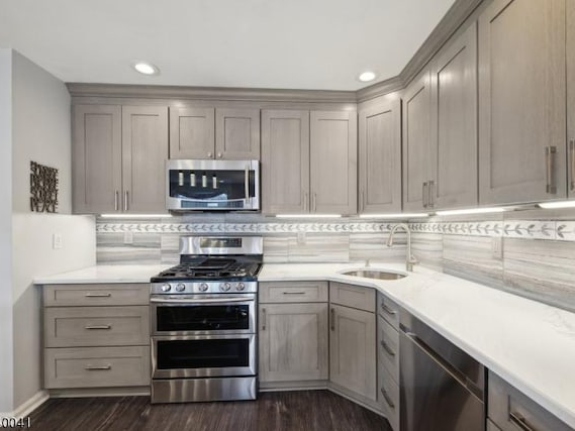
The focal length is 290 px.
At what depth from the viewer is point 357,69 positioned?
2036 mm

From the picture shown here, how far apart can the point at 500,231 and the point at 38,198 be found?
298cm

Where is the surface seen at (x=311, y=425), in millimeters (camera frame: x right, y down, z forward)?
(156, 1316, 1800)

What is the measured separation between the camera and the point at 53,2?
1.51 meters

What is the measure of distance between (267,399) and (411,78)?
2486mm

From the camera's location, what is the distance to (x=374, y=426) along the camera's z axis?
5.79 ft

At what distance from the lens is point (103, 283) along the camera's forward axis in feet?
6.90

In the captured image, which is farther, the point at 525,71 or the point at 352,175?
the point at 352,175

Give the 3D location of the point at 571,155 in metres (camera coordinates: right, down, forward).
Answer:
(0.85, -0.18, 0.82)

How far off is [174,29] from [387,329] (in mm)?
2140

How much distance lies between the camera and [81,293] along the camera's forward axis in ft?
6.90

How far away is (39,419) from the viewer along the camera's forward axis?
194 centimetres

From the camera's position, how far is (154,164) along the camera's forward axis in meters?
2.39

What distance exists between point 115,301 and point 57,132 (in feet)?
4.41

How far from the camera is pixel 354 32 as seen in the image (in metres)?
1.65

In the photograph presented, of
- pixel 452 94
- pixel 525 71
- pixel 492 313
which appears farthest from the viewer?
pixel 452 94

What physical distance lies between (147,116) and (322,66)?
1454 millimetres

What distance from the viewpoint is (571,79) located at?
83 cm

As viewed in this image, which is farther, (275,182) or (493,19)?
(275,182)

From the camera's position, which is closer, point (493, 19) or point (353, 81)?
point (493, 19)

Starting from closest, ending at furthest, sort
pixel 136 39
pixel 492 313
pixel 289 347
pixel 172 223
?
pixel 492 313 < pixel 136 39 < pixel 289 347 < pixel 172 223

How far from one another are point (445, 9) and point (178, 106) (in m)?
1.95

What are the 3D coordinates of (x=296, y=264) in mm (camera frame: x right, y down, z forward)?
(90, 457, 2657)
